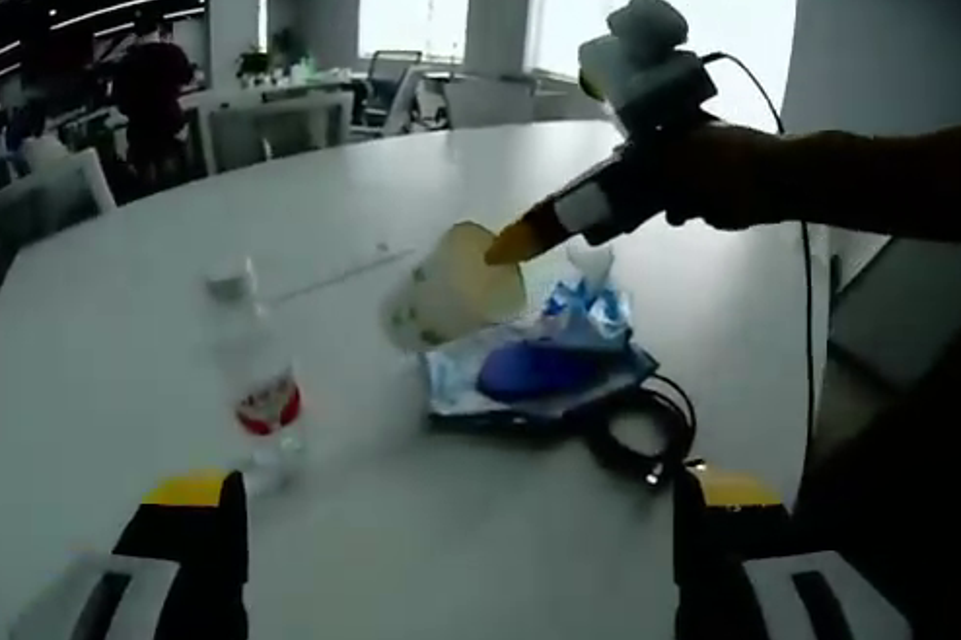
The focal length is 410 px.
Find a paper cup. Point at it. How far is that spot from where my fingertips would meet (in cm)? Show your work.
Where the fingertips would meet: at (481, 436), depth ≈ 12.4 cm
Paper cup: at (454, 294), depth ≈ 22.3 cm
Forward = object depth - fingertip depth = 22.3 - 12.4 = 9.9 cm
Right of the fingertips ≈ -1.6 cm
Down from the fingertips ≈ -4.1 cm
Total distance = √(forward² + right² + down²) = √(9.9² + (-1.6)² + (-4.1)²) = 10.8 cm
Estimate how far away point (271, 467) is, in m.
0.272
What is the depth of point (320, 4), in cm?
413.6
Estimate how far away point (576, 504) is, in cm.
26.8
